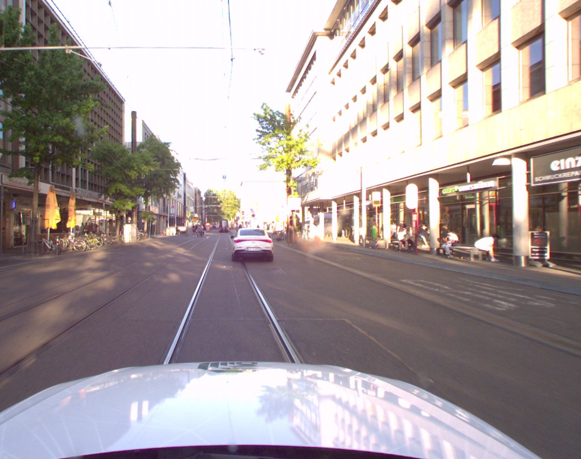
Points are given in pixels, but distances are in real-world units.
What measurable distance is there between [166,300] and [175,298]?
0.20m

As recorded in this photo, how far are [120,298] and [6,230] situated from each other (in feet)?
57.7

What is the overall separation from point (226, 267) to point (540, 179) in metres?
10.5

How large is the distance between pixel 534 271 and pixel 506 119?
5193 millimetres

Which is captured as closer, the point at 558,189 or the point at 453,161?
the point at 453,161

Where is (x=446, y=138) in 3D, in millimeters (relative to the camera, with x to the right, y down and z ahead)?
(6498, -3912, 17395)

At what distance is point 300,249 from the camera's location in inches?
1015

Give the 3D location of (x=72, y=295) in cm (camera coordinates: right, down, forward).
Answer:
(-506, 152, 765)

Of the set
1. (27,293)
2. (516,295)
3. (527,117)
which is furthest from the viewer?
(527,117)

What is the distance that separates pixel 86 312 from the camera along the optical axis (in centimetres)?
610

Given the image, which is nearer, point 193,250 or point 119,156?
point 193,250

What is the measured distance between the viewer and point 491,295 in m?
9.01

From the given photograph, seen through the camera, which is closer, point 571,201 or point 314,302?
point 314,302

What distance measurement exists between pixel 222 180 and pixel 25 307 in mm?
24638

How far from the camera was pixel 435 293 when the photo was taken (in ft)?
30.8

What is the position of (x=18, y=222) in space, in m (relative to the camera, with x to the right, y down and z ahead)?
(-20.23, -0.46, 23.84)

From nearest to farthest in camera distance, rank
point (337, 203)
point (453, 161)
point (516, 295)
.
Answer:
point (516, 295) → point (453, 161) → point (337, 203)

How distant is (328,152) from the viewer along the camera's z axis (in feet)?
112

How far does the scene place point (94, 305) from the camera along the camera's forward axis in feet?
21.9

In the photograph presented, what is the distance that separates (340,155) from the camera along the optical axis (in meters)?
32.2

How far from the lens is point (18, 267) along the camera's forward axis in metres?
11.4

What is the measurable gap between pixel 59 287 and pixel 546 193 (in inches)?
731

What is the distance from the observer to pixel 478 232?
26.2 m
